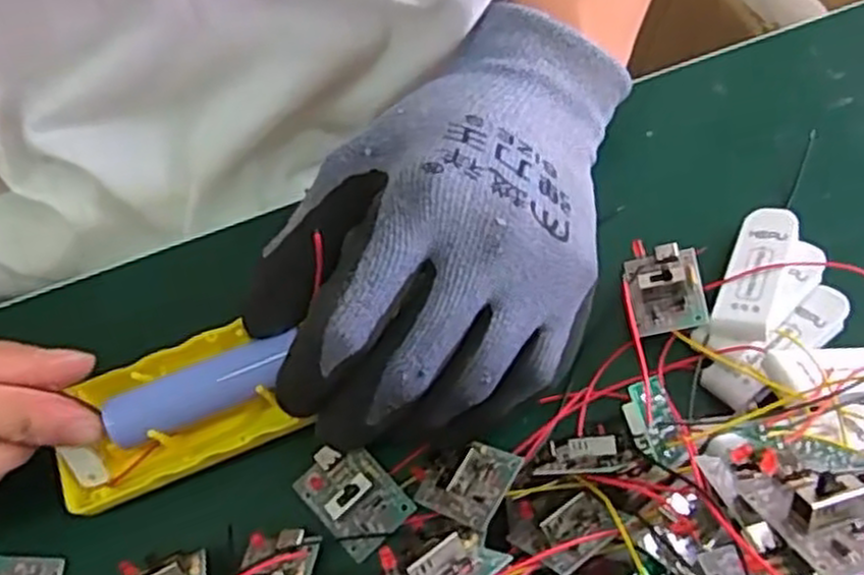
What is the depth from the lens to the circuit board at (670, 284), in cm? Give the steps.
Edge pixels: (656, 246), (673, 332)
Physical size across the line of sight ≈ 3.1 cm
Apparent size = √((673 − 656)² + (332 − 246)²) = 88 px
Focal length ≈ 780 px
Depth = focal length × physical size / apparent size = 780 × 3.1 / 88 = 27.5 cm
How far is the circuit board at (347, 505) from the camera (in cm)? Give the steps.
Edge pixels: (316, 451), (391, 534)
Physical size across the line of sight ≈ 3.7 cm
Apparent size = √((391 − 316)² + (534 − 451)²) = 112 px
Depth = focal length × physical size / apparent size = 780 × 3.7 / 112 = 25.8 cm
